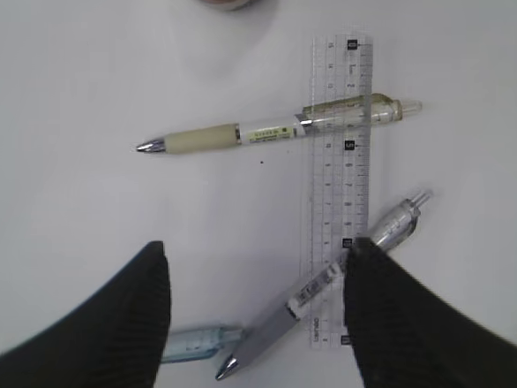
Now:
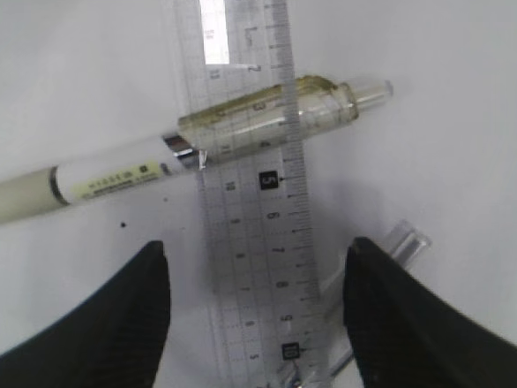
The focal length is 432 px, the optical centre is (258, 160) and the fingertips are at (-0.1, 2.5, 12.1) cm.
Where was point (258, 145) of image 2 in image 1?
[346, 125]
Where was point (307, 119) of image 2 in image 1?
[374, 116]
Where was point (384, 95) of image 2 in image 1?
[416, 109]
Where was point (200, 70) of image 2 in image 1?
[323, 83]
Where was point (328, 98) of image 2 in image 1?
[387, 106]
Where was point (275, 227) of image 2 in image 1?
[349, 171]
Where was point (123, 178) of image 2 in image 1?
[272, 133]
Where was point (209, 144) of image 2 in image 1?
[320, 122]
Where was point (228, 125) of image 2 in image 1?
[332, 113]
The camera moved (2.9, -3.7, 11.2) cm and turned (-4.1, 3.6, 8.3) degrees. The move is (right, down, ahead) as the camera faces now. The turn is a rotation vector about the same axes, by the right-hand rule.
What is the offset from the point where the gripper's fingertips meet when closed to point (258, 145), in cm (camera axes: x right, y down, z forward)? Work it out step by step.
Match in image 1: (346, 125)
Lens distortion: small
With the camera's turn undone = (346, 125) rotated by (4.1, -3.6, -8.3) degrees = (311, 84)
Shift in y = 84 - 145 = -61 px
Pixels from centre = 84 - 160 = -76 px
Depth = (focal length * move down - pixels from centre * move ahead) / shift = (432 * (-3.7) - (-76) * 11.2) / (-61) = (-1598.4 - (-851.2)) / (-61) = -747.2 / (-61) = 12.2 cm
Right of the camera = (x - centre x) * depth / focal length = (258 - 258) * 12.2 / 432 = 0.0 cm
Down from the camera = (y - centre y) * depth / focal length = (145 - 160) * 12.2 / 432 = -0.4 cm
From the fingertips = (right, down, depth) - fingertips = (0.0, -0.4, 12.2) - (-0.1, 2.5, 12.1) = (0.1, -2.9, 0.1) cm
Is that point where the fingertips would close? no
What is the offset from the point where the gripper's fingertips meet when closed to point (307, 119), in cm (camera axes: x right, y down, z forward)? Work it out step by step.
Match in image 1: (374, 116)
Lens distortion: small
With the camera's turn undone = (374, 116) rotated by (4.1, -3.6, -8.3) degrees = (337, 71)
Shift in y = 71 - 119 = -48 px
Pixels from centre = 71 - 160 = -89 px
Depth = (focal length * move down - pixels from centre * move ahead) / shift = (432 * (-3.7) - (-89) * 11.2) / (-48) = (-1598.4 - (-996.8)) / (-48) = -601.6 / (-48) = 12.5 cm
Right of the camera = (x - centre x) * depth / focal length = (307 - 258) * 12.5 / 432 = 1.4 cm
Down from the camera = (y - centre y) * depth / focal length = (119 - 160) * 12.5 / 432 = -1.2 cm
From the fingertips = (right, down, depth) - fingertips = (1.4, -1.2, 12.5) - (-0.1, 2.5, 12.1) = (1.5, -3.7, 0.4) cm
Is that point where the fingertips would close? no
